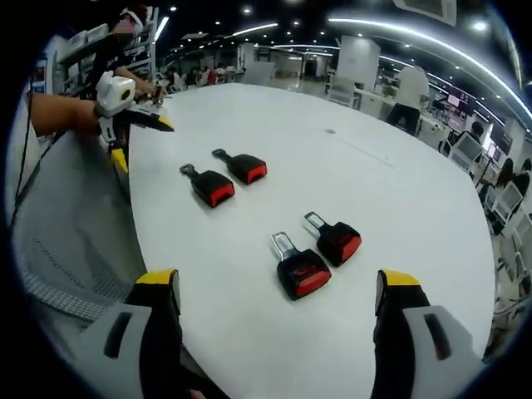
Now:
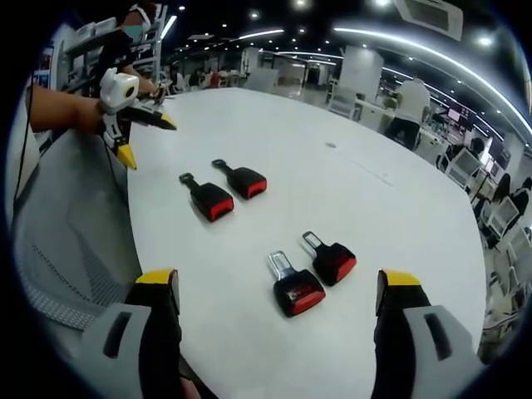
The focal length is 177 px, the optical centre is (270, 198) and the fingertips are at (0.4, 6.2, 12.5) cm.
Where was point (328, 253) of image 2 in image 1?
[332, 233]
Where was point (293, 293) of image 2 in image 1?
[297, 273]
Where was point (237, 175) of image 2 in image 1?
[236, 162]
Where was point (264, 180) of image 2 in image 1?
[264, 165]
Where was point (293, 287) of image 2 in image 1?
[297, 267]
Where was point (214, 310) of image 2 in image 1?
[218, 296]
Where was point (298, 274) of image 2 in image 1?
[301, 255]
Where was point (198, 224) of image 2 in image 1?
[199, 212]
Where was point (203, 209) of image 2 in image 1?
[204, 196]
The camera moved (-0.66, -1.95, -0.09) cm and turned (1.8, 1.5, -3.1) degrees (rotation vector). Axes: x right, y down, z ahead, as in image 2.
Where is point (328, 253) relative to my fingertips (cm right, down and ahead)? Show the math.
In image 1: (332, 233)
Lens distortion: too large to triangulate
Depth ≈ 23.4 cm
Right of the camera ≈ 8.3 cm
Down from the camera ≈ 7.9 cm
Offset = (right, down, depth) − fingertips = (8.3, 7.9, 23.4) − (0.4, 6.2, 12.5) = (7.9, 1.7, 10.9) cm
Between the fingers? no
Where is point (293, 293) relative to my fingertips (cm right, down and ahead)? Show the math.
In image 1: (297, 273)
Lens distortion: too large to triangulate
Depth ≈ 18.6 cm
Right of the camera ≈ 2.7 cm
Down from the camera ≈ 11.1 cm
Offset = (right, down, depth) − fingertips = (2.7, 11.1, 18.6) − (0.4, 6.2, 12.5) = (2.3, 4.9, 6.1) cm
Between the fingers? no
